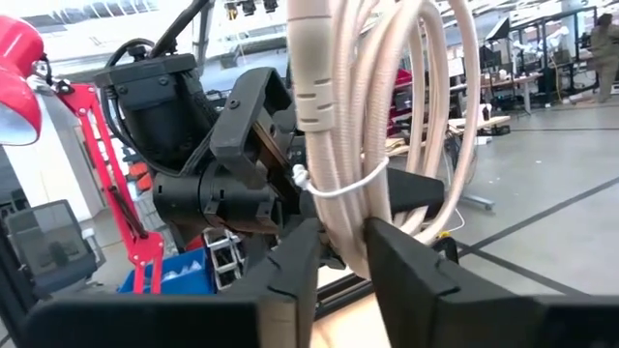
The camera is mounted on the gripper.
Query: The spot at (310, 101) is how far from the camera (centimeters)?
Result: 8.7cm, roughly.
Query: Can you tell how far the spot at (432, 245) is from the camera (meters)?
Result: The spot at (432, 245) sits about 0.737m away.
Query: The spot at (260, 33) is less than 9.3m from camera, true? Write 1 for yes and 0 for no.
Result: 1
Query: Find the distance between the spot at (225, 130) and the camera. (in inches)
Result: I'd say 5.5in.
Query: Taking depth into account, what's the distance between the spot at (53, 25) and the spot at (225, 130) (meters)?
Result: It's about 4.191m.
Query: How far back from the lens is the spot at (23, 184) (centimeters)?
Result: It's roughly 358.2cm from the lens.
